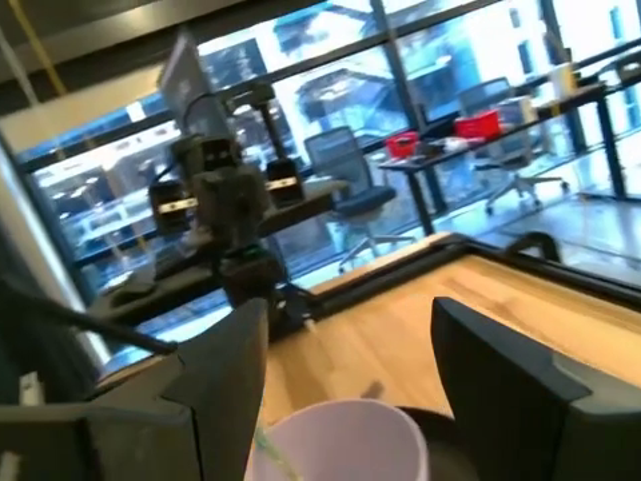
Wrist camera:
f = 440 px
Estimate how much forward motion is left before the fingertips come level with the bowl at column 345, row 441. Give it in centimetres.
17.6 cm.
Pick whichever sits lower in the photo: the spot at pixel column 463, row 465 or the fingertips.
The spot at pixel column 463, row 465.
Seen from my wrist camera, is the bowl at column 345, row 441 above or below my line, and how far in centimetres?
Down: 21.8 cm.
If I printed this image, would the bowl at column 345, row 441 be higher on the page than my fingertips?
No.
